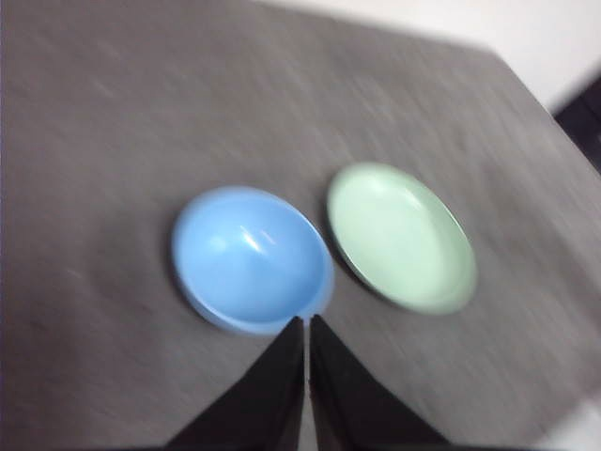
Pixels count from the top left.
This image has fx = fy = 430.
Depth estimate for pixel (525, 230), please. In cm, please.
67.5 cm
Estimate the camera's range to pixel (238, 241). In cm, please.
40.9 cm
Is it the case that the plate at (402, 235) lies farther from the camera than pixel (489, 92)? True or false?
False
